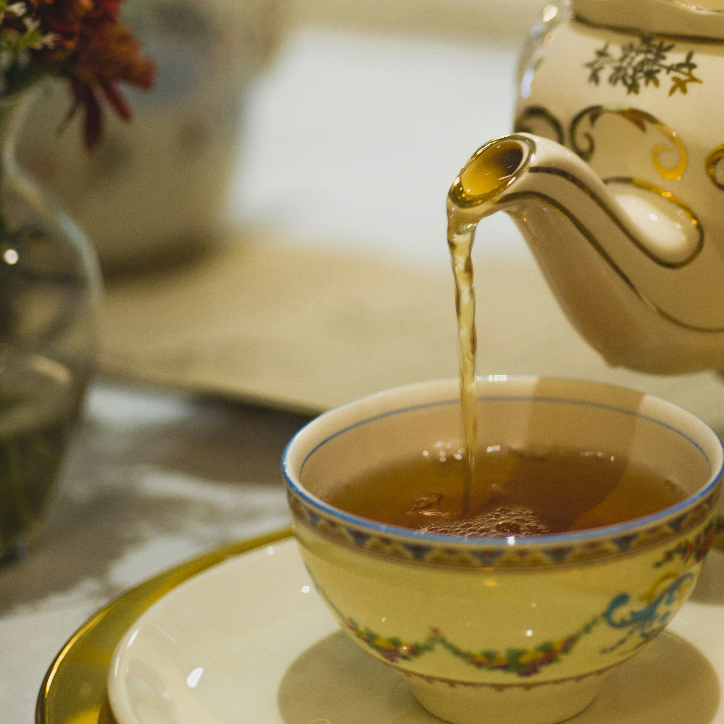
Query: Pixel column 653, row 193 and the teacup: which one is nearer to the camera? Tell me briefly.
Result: The teacup is closer.
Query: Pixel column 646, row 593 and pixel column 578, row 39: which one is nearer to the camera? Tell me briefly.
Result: Pixel column 646, row 593 is closer.
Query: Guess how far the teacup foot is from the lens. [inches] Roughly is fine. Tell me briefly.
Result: Roughly 19 inches from the viewpoint.
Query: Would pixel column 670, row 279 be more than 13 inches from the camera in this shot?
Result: Yes
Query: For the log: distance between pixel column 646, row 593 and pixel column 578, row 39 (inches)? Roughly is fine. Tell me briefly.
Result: About 6 inches apart.
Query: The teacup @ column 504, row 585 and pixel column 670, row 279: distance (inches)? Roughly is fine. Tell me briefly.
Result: That's roughly 4 inches.
